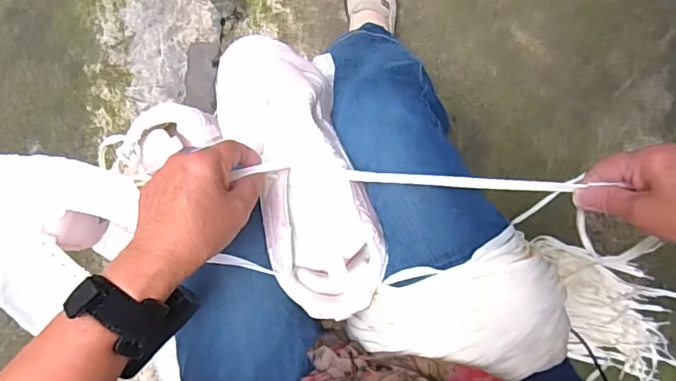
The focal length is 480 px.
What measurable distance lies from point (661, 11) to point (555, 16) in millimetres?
198

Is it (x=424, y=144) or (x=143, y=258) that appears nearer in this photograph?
(x=143, y=258)

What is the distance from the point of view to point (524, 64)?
885mm

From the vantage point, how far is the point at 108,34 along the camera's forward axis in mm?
867

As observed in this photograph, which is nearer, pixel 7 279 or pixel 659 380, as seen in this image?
pixel 7 279

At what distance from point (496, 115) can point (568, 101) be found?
0.140 metres

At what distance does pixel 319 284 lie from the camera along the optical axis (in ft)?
1.510

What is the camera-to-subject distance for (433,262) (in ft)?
1.355

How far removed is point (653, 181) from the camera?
32.4cm

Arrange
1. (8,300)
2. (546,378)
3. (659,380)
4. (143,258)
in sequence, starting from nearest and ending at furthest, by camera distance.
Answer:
1. (143,258)
2. (546,378)
3. (8,300)
4. (659,380)

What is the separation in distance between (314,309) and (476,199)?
6.85 inches

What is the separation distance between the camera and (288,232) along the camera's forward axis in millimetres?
408

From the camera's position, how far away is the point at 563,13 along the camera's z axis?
2.942 ft

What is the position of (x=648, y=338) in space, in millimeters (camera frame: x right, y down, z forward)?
(565, 269, 880)

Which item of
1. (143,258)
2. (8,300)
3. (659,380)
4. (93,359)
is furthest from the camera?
(659,380)

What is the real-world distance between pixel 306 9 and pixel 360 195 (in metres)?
0.569

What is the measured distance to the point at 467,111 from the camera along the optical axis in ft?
2.907

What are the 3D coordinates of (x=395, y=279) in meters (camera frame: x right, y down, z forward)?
(0.051, 0.079, 0.433)

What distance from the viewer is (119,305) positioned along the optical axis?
28.3 cm

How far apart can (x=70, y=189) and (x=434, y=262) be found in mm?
368

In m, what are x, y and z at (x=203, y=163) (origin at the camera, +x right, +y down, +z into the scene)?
(-0.092, -0.018, 0.331)

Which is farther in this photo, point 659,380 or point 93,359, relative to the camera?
point 659,380

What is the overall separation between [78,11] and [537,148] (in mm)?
865
